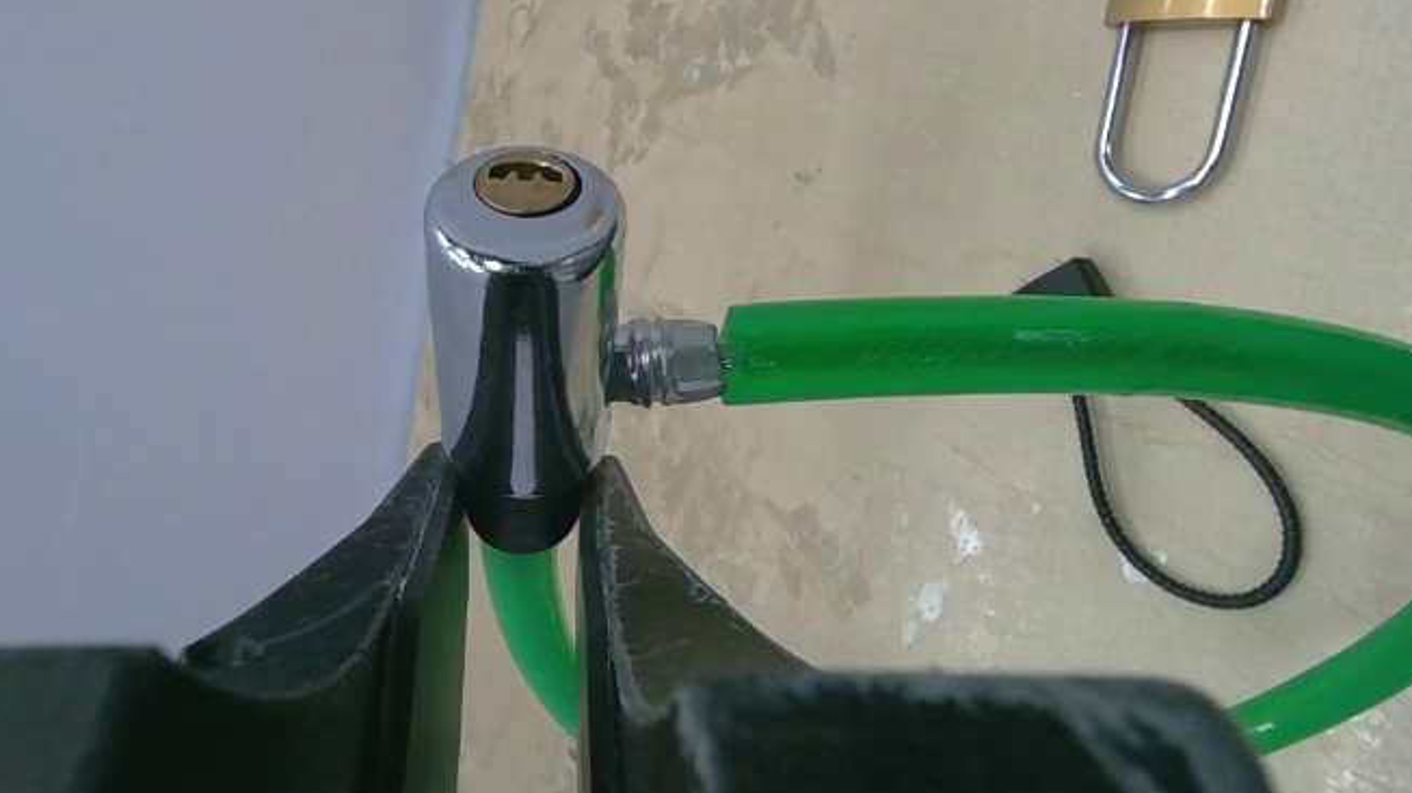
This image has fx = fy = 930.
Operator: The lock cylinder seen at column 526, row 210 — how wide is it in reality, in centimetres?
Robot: 2.0 centimetres
